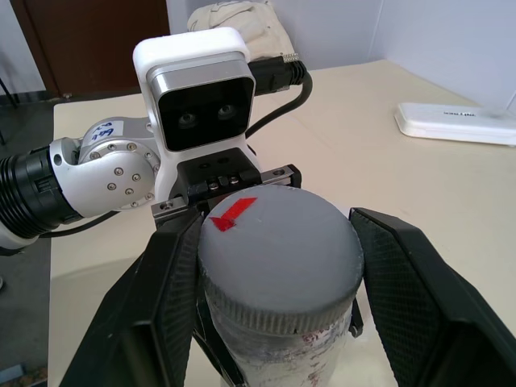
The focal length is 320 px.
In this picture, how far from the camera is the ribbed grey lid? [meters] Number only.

0.090

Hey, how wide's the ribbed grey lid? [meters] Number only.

0.046

